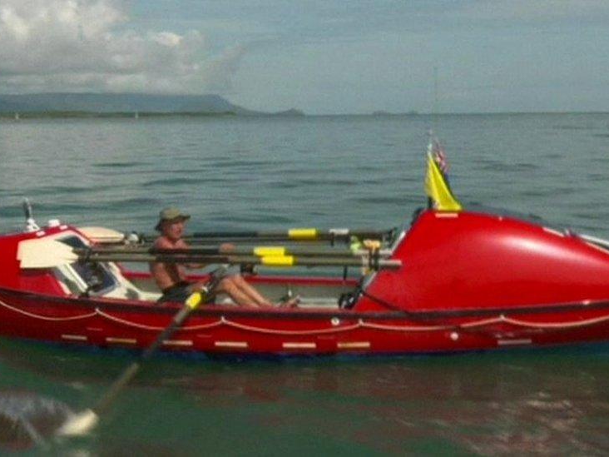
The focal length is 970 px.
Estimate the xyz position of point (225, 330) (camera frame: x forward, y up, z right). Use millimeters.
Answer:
(10058, -1056, -826)

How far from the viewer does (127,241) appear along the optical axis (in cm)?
1195

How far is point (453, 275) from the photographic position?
9.58 meters

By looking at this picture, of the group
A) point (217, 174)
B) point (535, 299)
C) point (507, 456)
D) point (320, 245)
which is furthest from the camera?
point (217, 174)

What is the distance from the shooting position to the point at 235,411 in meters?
9.27

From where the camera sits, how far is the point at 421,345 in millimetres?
9881

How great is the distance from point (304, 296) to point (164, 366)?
2.18 m

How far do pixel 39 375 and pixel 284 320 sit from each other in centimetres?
280

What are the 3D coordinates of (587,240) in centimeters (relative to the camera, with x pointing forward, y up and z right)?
(983, -13, 286)

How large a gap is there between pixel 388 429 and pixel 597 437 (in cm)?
182

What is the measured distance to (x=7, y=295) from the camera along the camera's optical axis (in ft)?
35.2

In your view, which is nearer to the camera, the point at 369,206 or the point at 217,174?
the point at 369,206

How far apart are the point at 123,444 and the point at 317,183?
2311 centimetres

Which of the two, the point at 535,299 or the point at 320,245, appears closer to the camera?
the point at 535,299

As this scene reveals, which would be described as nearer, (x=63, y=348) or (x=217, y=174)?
(x=63, y=348)

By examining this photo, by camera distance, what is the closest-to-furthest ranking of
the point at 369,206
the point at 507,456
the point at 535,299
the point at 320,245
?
the point at 507,456
the point at 535,299
the point at 320,245
the point at 369,206

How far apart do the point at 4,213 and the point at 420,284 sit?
16744 millimetres

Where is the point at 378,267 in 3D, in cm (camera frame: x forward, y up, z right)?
(969, -39, 74)

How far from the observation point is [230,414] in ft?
30.2

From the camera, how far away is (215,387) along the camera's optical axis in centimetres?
990

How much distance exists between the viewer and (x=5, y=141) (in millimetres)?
78778

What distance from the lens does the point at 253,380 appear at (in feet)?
32.9

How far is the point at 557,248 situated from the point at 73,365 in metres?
5.31
